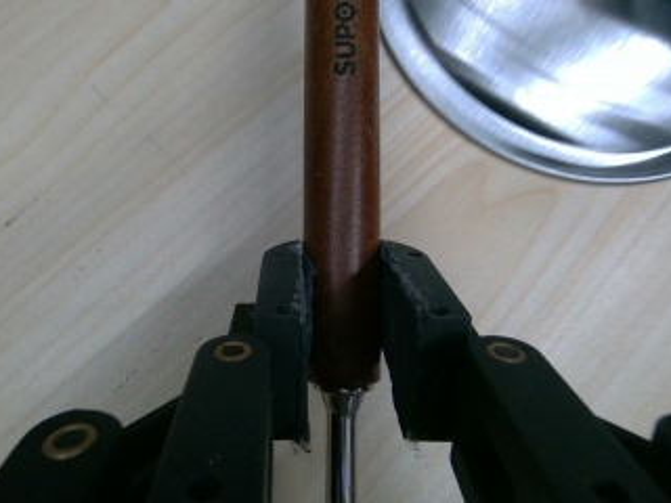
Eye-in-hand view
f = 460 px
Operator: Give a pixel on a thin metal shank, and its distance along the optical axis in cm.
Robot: x=340, y=445, 9 cm
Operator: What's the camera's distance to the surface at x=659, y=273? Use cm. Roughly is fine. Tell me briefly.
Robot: Maybe 14 cm.
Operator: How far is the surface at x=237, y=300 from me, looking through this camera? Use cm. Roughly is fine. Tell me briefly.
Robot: Depth: 13 cm.
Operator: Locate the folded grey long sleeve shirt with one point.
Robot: I can't find the folded grey long sleeve shirt in this picture.
